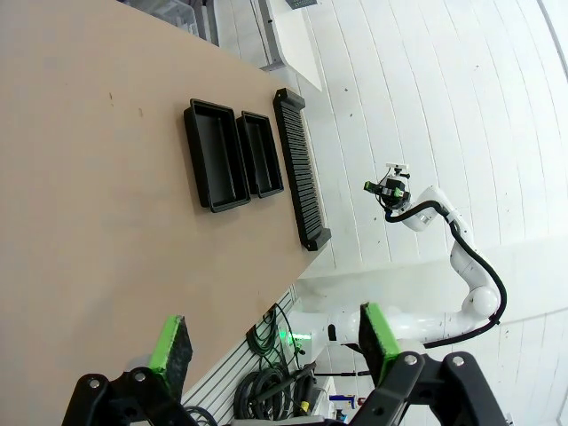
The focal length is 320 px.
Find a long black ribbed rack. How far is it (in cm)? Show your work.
Position in the image: (288, 104)
Endpoints: (286, 89), (318, 250)
Span in the image = sqrt((318 - 286)**2 + (250 - 89)**2) = 164 px
Real span ~ 47.3 cm
Depth = focal length * real span / span in the image = 320 * 47.3 / 164 = 92.3 cm
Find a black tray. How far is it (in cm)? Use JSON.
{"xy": [209, 122], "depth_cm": 56.9}
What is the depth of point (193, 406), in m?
0.599
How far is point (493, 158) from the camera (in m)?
1.652
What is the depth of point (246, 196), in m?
0.617
